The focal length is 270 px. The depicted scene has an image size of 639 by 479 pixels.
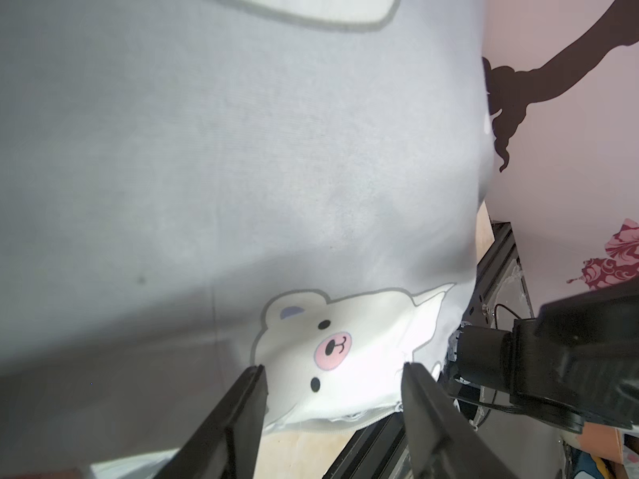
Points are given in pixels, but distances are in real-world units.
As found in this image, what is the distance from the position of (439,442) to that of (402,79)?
0.102 metres

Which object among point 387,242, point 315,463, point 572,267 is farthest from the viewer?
point 572,267

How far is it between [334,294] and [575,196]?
0.557 m

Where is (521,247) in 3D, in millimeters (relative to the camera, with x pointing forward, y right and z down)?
(545, 423, 16)

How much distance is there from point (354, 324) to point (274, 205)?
7.7 cm

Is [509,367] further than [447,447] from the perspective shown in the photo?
Yes

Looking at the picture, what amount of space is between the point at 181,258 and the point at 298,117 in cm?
5.2

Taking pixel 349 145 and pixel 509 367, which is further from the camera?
pixel 509 367

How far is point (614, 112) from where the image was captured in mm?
373

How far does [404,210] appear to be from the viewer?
11.5 centimetres

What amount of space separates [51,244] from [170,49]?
0.170ft

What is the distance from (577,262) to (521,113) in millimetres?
281

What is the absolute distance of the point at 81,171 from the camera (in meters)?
0.063

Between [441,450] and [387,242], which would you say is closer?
[441,450]

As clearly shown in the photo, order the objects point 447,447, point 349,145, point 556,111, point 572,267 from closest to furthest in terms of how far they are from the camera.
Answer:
point 447,447
point 349,145
point 556,111
point 572,267

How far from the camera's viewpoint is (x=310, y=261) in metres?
0.104

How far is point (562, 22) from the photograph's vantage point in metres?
0.376

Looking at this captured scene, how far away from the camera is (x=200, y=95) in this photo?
2.64 inches

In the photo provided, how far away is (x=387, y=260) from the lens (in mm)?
128

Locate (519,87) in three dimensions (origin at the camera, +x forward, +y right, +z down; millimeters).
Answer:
(443, 346, -246)

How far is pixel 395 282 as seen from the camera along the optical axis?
0.138m

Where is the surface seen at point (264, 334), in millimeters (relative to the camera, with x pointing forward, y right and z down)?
(112, -22, 36)

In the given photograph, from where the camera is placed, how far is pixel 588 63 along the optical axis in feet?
1.227
